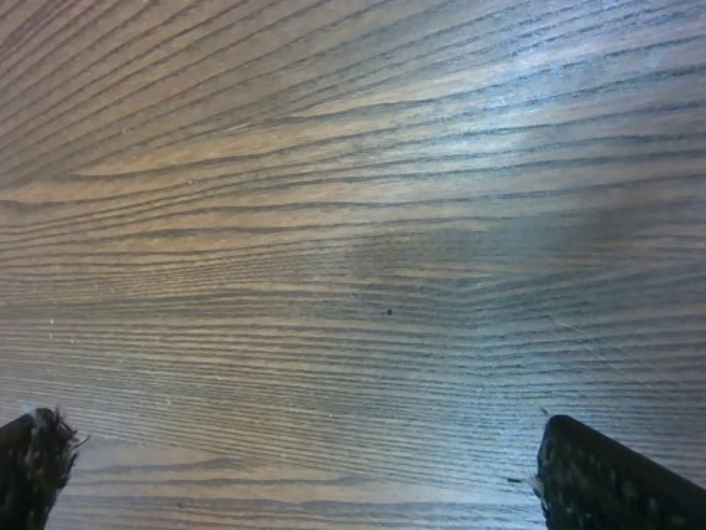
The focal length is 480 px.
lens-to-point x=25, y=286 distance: 28.5 cm
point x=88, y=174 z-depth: 24.2 cm
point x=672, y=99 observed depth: 14.7 cm
